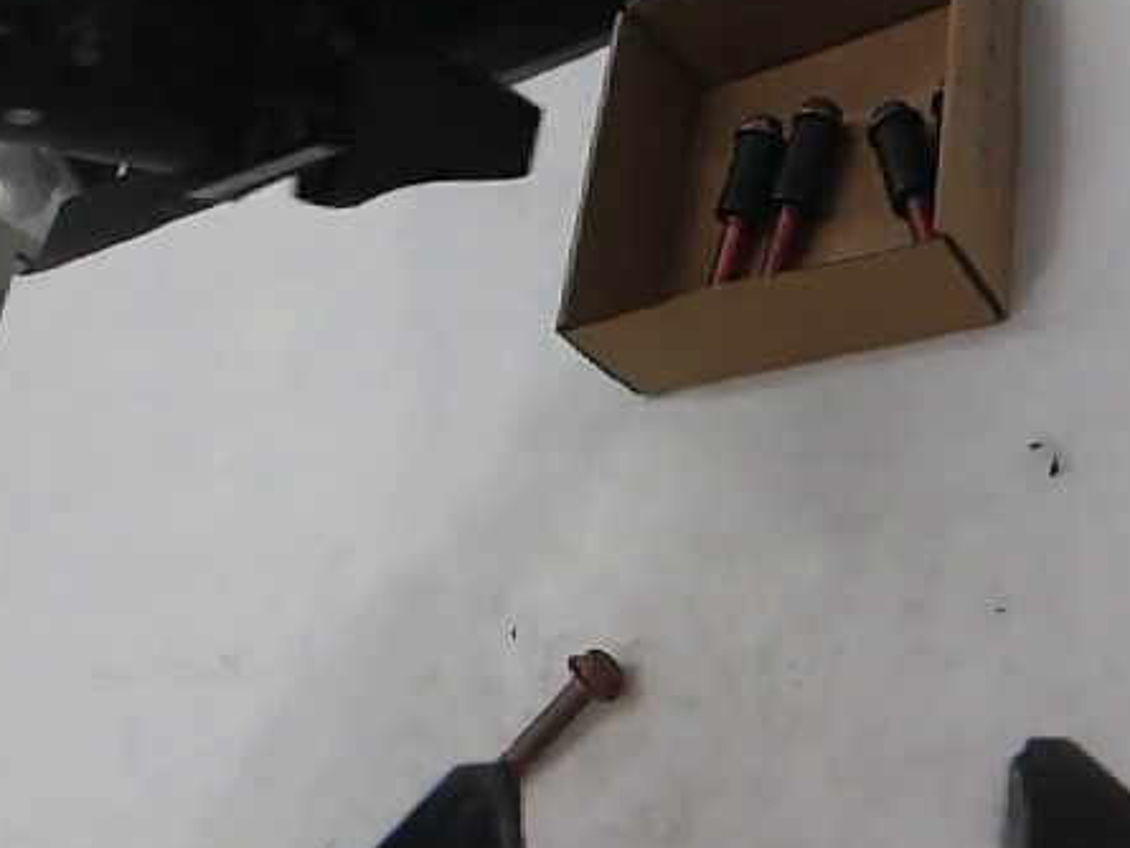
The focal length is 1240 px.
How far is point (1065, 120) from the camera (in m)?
0.432
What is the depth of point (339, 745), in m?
0.490
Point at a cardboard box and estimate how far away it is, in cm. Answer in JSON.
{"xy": [862, 13], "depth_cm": 49.2}
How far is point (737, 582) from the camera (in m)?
0.422
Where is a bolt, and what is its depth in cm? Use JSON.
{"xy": [598, 674], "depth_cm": 42.1}
